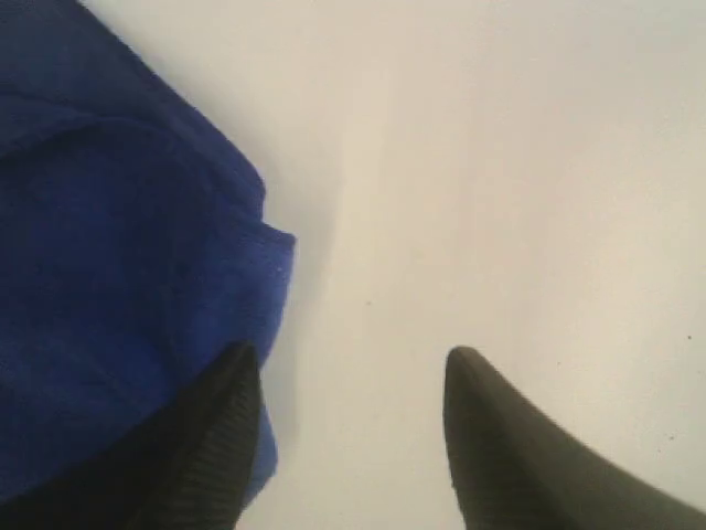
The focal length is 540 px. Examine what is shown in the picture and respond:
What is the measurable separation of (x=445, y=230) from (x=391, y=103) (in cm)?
5.3

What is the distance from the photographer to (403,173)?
0.205 meters

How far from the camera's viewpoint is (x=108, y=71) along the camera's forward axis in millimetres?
176

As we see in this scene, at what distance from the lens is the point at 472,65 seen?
0.206 m

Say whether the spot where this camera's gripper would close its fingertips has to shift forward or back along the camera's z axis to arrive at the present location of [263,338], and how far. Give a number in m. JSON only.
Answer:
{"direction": "forward", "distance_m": 0.068}

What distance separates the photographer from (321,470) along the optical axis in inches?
8.48

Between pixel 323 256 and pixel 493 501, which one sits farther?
pixel 323 256

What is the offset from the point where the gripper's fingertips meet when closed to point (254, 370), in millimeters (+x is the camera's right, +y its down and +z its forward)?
(-19, -6, -11)

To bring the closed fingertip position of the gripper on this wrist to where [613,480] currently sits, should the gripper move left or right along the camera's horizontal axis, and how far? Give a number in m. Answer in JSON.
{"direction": "right", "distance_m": 0.034}

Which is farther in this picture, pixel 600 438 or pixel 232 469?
pixel 600 438

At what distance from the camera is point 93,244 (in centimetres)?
17.9

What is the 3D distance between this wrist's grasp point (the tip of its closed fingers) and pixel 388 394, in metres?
0.103

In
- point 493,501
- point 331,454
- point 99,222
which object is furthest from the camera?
point 331,454

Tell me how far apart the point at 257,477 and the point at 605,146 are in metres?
0.191

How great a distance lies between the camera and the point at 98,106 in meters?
0.176

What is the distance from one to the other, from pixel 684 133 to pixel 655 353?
0.098 metres

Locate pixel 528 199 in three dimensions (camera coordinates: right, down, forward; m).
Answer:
(0.071, -0.017, 0.220)

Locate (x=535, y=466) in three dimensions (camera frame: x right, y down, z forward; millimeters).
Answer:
(25, 30, 74)

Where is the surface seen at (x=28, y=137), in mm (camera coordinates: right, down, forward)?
(-101, -32, 171)

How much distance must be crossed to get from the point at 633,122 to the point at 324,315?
0.149m

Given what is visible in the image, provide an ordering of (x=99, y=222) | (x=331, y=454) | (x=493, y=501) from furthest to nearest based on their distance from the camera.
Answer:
1. (x=331, y=454)
2. (x=99, y=222)
3. (x=493, y=501)

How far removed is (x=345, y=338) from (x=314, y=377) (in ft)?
0.062

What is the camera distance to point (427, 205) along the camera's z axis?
0.687ft

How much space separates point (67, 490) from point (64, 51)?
0.151 metres

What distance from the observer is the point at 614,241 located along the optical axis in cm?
23.2

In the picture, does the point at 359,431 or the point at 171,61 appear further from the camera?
the point at 359,431

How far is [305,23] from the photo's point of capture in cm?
18.9
